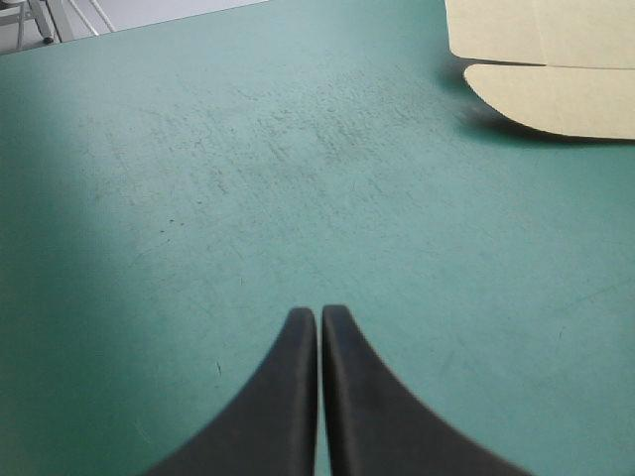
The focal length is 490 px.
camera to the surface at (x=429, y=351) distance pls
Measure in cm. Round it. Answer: Its depth is about 32 cm.
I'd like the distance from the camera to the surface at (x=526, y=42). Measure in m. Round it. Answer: About 0.62 m.
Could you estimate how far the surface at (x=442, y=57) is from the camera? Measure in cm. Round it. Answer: I'd estimate 64 cm.
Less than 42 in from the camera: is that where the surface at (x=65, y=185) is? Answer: Yes
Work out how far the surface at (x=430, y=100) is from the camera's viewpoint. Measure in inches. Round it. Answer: Close to 22 in.
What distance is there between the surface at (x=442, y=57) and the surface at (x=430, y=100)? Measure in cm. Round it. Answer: It comes to 11 cm.
